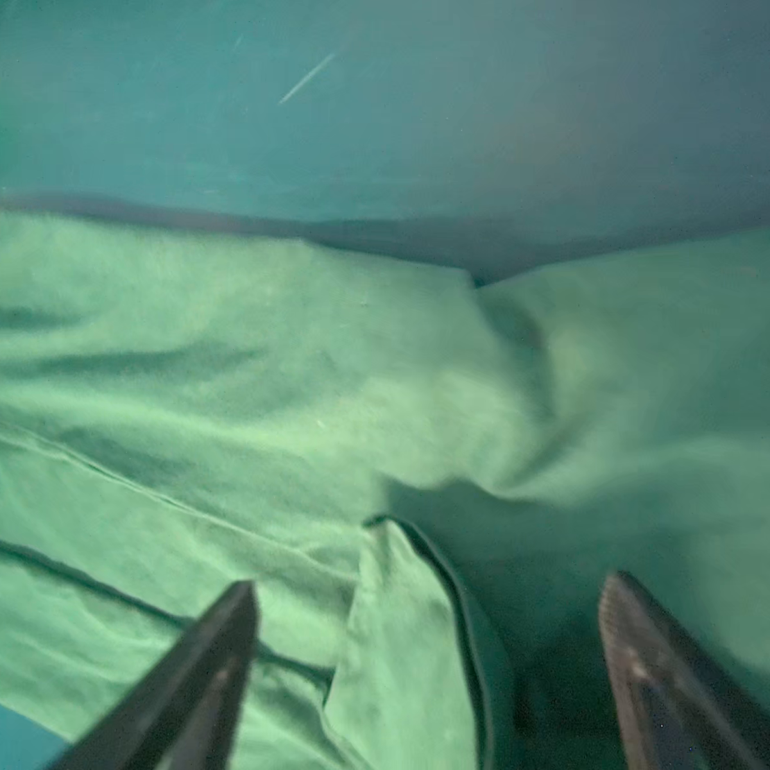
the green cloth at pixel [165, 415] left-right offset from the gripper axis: 11cm left
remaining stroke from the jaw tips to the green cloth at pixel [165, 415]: 10cm
